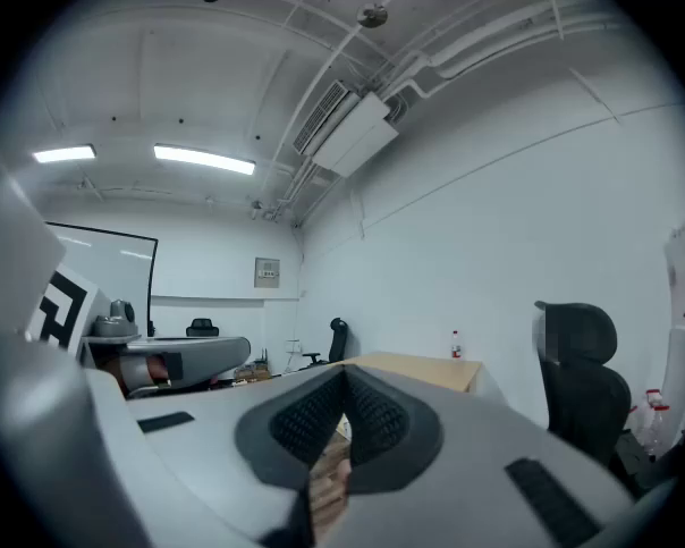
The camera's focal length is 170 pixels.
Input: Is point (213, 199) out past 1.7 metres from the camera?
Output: Yes.
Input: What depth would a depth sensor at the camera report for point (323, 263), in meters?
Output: Approximately 2.71 metres.
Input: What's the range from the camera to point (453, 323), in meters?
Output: Approximately 1.12 metres.
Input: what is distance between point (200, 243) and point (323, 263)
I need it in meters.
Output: Approximately 2.12 metres.
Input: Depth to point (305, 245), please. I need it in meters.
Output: Approximately 3.30 metres.
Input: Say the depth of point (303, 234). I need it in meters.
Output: Approximately 3.45 metres.
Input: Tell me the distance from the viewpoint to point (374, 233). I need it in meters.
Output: Approximately 1.88 metres.
